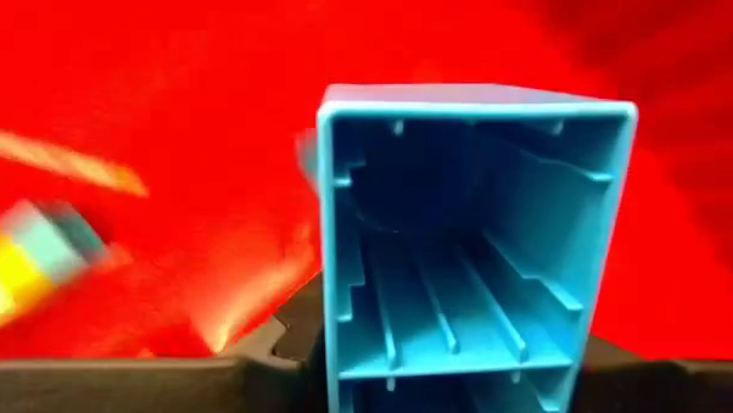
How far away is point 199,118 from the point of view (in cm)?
22.8

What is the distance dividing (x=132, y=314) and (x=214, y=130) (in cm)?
11.8

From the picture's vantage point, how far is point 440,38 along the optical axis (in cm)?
23.4

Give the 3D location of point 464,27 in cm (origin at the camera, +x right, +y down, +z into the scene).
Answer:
(5.8, -10.6, 23.5)

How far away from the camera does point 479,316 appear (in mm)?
67

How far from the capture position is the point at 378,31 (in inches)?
9.13

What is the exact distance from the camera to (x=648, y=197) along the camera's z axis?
24.1 cm

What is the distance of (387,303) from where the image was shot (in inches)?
2.80

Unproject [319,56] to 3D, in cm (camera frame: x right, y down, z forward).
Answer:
(-2.7, -8.7, 23.1)

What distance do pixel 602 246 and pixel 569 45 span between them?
22.7cm

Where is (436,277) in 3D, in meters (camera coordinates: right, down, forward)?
(0.014, 0.015, 0.081)

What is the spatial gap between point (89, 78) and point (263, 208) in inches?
4.78

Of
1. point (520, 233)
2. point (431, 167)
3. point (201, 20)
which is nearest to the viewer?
point (520, 233)

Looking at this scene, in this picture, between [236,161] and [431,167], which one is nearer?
[431,167]

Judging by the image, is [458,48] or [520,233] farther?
[458,48]

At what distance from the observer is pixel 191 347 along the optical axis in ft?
0.761

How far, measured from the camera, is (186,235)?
0.230 meters

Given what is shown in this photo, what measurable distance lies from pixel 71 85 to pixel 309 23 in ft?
0.457

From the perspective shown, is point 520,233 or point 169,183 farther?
point 169,183

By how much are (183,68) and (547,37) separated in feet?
0.709

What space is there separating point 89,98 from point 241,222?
110 mm

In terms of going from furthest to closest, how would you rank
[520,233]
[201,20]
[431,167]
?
[201,20] → [431,167] → [520,233]

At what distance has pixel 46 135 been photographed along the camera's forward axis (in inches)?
8.72
